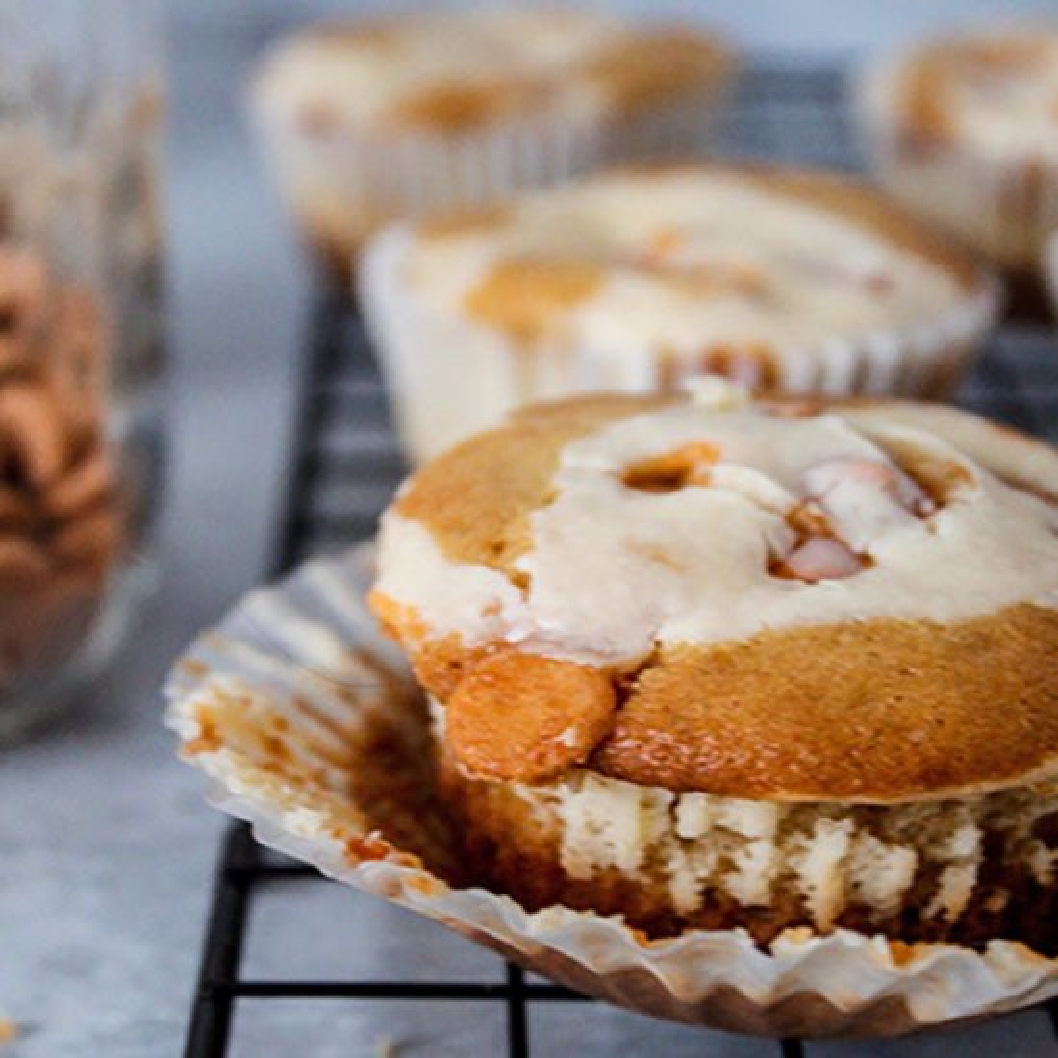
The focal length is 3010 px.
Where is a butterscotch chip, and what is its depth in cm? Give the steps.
Pixel: (528, 716)
Opposite edges: (449, 731), (614, 699)
Size in the image = √((614 - 449)² + (731 - 699)²) = 168 px
True size ≈ 1.3 cm
Distance = focal length × true size / size in the image = 3010 × 1.3 / 168 = 23.3 cm
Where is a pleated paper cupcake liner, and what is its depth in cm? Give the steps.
Pixel: (510, 376)
Opposite edges: (383, 358), (972, 358)
Size in the image = 972 - 383 = 589 px
True size ≈ 6.4 cm
Distance = focal length × true size / size in the image = 3010 × 6.4 / 589 = 32.7 cm
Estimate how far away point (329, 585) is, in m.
0.286
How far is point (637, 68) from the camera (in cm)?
40.5
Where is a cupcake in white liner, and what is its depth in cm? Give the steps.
Pixel: (666, 297)
Opposite edges: (366, 314), (989, 279)
Size in the image = √((989 - 366)² + (314 - 279)²) = 624 px
True size ≈ 6.8 cm
Distance = focal length × true size / size in the image = 3010 × 6.8 / 624 = 32.8 cm
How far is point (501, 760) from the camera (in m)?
0.239
